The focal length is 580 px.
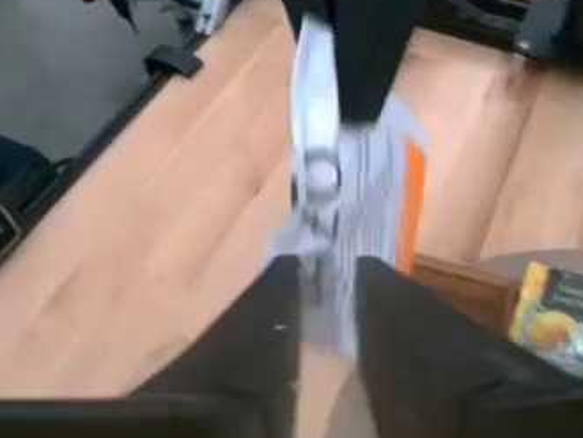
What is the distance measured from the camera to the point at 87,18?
1.983 m

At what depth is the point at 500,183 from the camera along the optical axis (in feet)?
1.612

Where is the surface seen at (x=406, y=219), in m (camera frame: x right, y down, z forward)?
(0.028, 0.000, 0.141)

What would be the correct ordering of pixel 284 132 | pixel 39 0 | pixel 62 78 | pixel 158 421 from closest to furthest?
pixel 158 421 → pixel 284 132 → pixel 62 78 → pixel 39 0

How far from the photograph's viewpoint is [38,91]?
1760 mm

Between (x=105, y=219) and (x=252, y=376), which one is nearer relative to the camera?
(x=252, y=376)

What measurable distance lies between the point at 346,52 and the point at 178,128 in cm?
44.3

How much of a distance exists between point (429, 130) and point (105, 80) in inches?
58.23

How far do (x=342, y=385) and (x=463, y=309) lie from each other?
0.329 ft

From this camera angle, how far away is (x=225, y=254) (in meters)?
0.458

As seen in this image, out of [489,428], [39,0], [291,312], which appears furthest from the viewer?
[39,0]

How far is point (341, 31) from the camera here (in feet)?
0.369

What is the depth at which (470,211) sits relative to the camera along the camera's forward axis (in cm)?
47.5

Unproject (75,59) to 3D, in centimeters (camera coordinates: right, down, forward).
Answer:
(-71.5, -52.8, 185.1)

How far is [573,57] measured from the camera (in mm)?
550

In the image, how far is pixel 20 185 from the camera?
0.459 meters

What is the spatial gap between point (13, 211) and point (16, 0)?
1974 mm

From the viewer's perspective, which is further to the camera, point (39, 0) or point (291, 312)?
point (39, 0)

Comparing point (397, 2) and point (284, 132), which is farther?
point (284, 132)

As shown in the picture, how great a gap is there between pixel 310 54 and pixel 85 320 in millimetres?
365

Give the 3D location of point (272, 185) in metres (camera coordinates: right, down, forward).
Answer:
(-0.017, -0.030, 0.495)

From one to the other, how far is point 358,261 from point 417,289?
0.052ft

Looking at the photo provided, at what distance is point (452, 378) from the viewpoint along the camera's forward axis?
0.212ft
